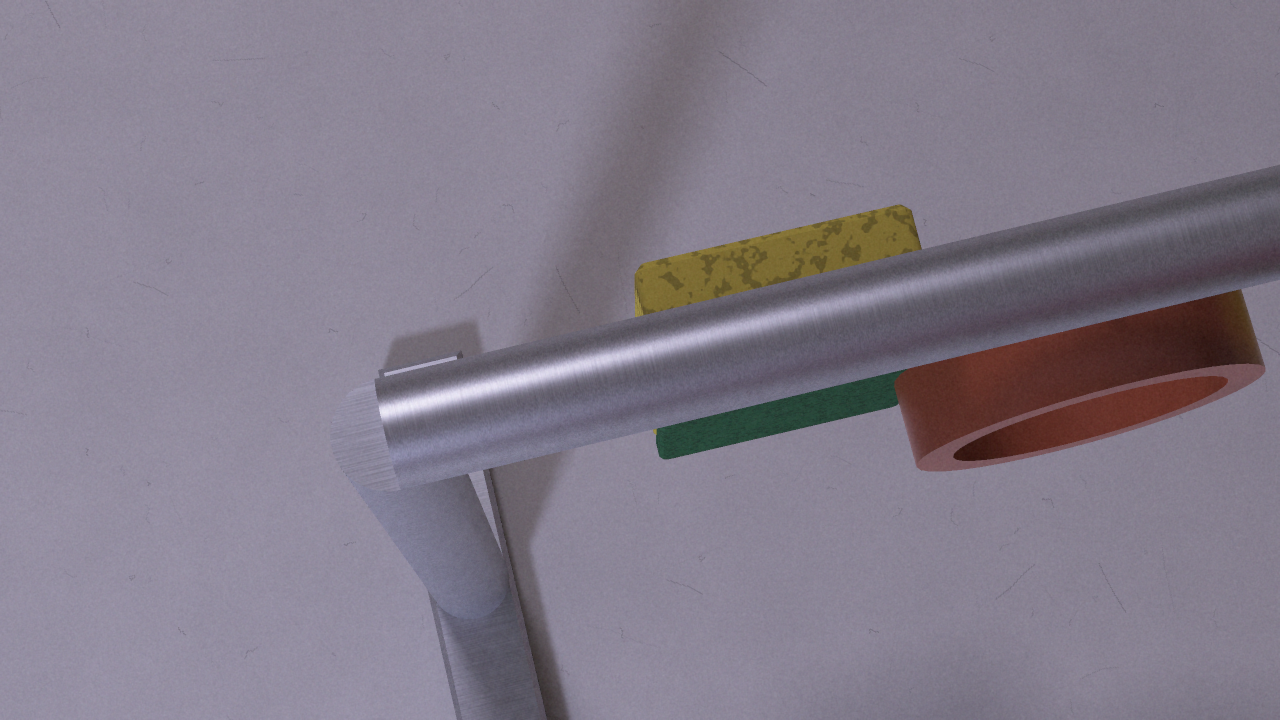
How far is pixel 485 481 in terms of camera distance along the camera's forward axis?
887mm

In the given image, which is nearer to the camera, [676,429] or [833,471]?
[676,429]

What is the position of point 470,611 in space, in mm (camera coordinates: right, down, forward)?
(-57, 84, 855)

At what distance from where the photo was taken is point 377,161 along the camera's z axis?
0.924 meters

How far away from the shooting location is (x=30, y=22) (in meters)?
0.935

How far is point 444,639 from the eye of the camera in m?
0.876

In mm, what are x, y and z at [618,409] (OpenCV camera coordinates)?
(-5, 11, 592)

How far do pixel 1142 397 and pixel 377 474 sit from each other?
23.7 centimetres

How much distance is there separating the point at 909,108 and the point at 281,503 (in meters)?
0.267

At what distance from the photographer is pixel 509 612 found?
2.881 ft

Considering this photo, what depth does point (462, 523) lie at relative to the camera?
0.690 meters

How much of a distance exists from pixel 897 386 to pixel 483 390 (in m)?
0.144

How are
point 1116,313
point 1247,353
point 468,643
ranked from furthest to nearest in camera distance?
point 468,643
point 1247,353
point 1116,313

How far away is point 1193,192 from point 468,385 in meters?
0.177

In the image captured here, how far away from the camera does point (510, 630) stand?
34.52 inches

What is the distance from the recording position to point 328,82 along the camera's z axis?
0.930m

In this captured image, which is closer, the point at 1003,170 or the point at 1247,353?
the point at 1247,353

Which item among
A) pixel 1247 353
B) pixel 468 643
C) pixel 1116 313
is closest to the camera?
pixel 1116 313

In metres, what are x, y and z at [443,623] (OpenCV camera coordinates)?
(-0.068, 0.091, 0.877)

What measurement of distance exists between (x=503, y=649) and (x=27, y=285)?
8.55 inches

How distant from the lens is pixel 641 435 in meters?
0.903

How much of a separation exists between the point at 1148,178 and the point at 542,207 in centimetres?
21.9

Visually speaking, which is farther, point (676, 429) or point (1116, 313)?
point (676, 429)
